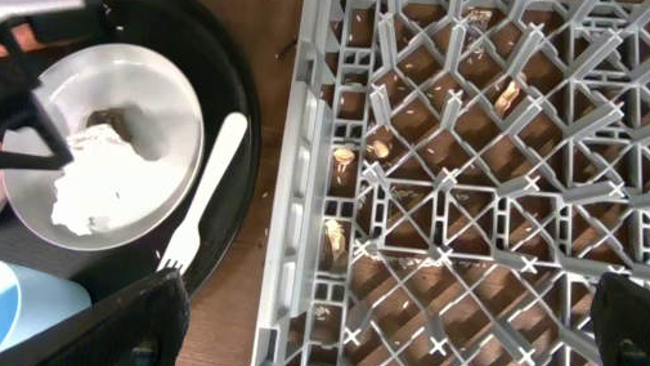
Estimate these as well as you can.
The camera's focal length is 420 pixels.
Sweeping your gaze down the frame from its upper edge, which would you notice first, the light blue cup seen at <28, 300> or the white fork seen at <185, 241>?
the white fork
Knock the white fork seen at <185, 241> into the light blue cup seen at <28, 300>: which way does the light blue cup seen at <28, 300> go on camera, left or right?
left
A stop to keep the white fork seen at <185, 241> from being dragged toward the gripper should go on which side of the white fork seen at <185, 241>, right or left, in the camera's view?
right
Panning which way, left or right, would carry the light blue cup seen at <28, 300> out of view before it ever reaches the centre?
right
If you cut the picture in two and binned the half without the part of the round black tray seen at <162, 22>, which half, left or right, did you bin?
right
